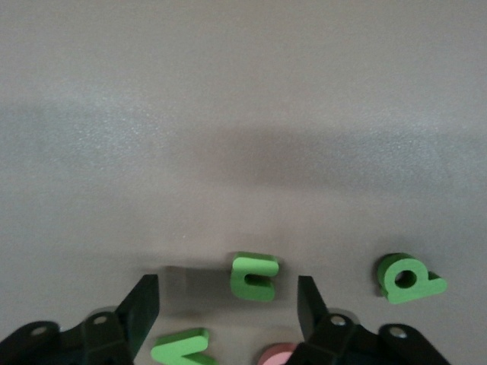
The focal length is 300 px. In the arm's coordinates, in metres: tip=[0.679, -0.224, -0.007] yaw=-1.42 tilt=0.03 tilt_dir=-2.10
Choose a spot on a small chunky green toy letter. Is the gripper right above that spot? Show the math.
Small chunky green toy letter: pixel (255, 277)
Spot straight below the gripper: (227, 297)
Offset right in the image ≈ 0.016 m
Offset up in the image ≈ 0.011 m
Image right, in the arm's axes = (cos(yaw), sin(yaw)) = (cos(-1.42), sin(-1.42)) = (0.150, -0.989)
Image up, in the arm's axes = (-sin(yaw), cos(yaw)) = (0.989, 0.150)
Move = offset right · image right + offset up · image up = 0.016 · (0.150, -0.989) + 0.011 · (0.989, 0.150) = (0.013, -0.014) m
Goal = tip + move = (0.679, -0.224) + (0.013, -0.014) = (0.692, -0.238) m
Length of the move = √(0.013² + (-0.014)²) = 0.019 m
Lined up (within 0.02 m)? 0.019 < 0.02, so yes
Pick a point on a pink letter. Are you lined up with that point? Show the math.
Pink letter: pixel (275, 354)
Spot straight below the gripper: (227, 297)
Offset right in the image ≈ 0.026 m
Offset up in the image ≈ -0.031 m
Image right, in the arm's axes = (cos(yaw), sin(yaw)) = (cos(-1.42), sin(-1.42)) = (0.150, -0.989)
Image up, in the arm's axes = (-sin(yaw), cos(yaw)) = (0.989, 0.150)
Move = offset right · image right + offset up · image up = 0.026 · (0.150, -0.989) + (-0.031) · (0.989, 0.150) = (-0.027, -0.030) m
Goal = tip + move = (0.679, -0.224) + (-0.027, -0.030) = (0.652, -0.254) m
Length of the move = √((-0.027)² + (-0.030)²) = 0.040 m
Lined up (within 0.02 m)? 0.040 ≥ 0.02, so no
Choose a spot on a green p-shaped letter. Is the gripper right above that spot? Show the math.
Green p-shaped letter: pixel (408, 280)
Spot straight below the gripper: (227, 297)
Offset right in the image ≈ 0.099 m
Offset up in the image ≈ 0.008 m
Image right, in the arm's axes = (cos(yaw), sin(yaw)) = (cos(-1.42), sin(-1.42)) = (0.150, -0.989)
Image up, in the arm's axes = (-sin(yaw), cos(yaw)) = (0.989, 0.150)
Move = offset right · image right + offset up · image up = 0.099 · (0.150, -0.989) + 0.008 · (0.989, 0.150) = (0.023, -0.097) m
Goal = tip + move = (0.679, -0.224) + (0.023, -0.097) = (0.702, -0.321) m
Length of the move = √(0.023² + (-0.097)²) = 0.100 m
Lined up (within 0.02 m)? 0.100 ≥ 0.02, so no
